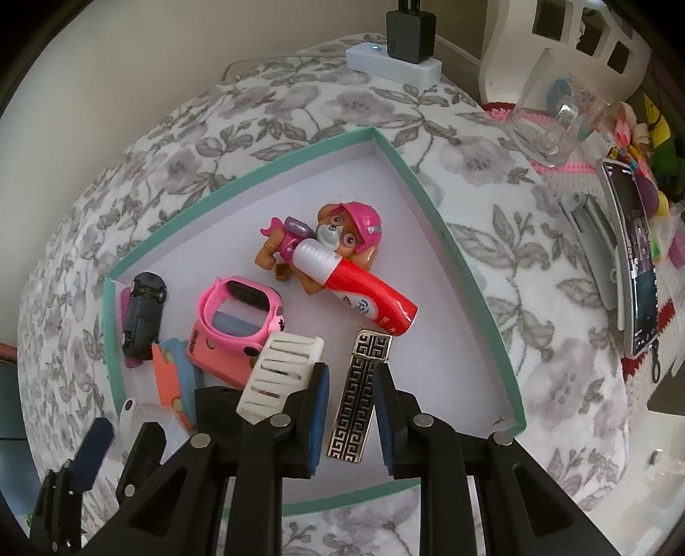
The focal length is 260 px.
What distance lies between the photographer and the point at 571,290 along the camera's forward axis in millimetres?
152

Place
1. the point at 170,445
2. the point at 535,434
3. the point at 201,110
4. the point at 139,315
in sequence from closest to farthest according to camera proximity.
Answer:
the point at 170,445 < the point at 535,434 < the point at 139,315 < the point at 201,110

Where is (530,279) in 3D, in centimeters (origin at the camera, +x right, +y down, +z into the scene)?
(13.5, -1.6, 16.0)

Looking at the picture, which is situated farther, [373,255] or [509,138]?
[509,138]

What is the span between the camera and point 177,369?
158mm

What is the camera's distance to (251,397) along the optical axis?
116mm

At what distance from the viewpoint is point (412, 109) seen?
21.2 centimetres

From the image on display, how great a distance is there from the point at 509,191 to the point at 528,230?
38 millimetres

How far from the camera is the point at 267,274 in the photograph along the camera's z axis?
186 millimetres

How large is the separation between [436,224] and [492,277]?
5.7 cm

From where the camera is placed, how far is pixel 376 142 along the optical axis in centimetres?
18.3

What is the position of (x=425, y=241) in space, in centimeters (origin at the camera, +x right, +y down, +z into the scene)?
(5.5, -4.1, 17.5)

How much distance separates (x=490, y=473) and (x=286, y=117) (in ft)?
1.054

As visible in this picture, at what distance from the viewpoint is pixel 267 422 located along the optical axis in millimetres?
77

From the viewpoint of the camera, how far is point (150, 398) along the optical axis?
17.8 cm

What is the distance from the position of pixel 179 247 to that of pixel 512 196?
0.977ft

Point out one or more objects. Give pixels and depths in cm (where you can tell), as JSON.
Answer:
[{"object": "black-and-silver patterned lighter", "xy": [360, 398], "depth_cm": 14.2}, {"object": "glass mug", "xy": [557, 120]}, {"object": "power strip", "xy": [394, 64]}, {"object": "phone", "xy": [634, 257]}, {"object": "red bottle", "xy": [368, 295], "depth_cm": 13.9}]

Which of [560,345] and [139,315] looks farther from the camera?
[139,315]
